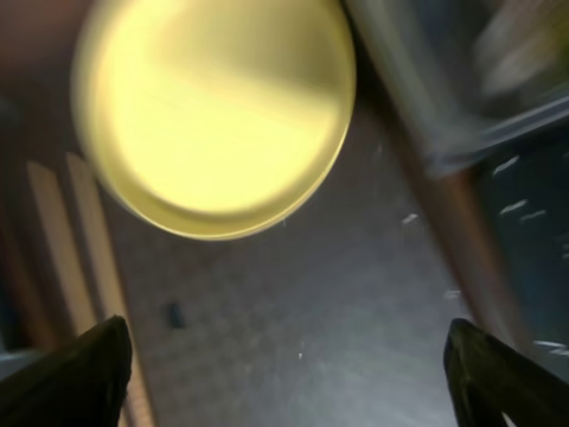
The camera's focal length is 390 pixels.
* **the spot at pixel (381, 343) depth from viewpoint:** 252 mm
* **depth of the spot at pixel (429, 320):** 244 mm
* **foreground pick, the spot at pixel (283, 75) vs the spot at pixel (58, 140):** the spot at pixel (283, 75)
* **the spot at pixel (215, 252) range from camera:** 278 mm
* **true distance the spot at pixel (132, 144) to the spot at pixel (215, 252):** 101 mm
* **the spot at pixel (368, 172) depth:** 250 mm
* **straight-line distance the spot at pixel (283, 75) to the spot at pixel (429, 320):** 186 mm
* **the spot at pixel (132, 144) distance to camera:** 282 mm
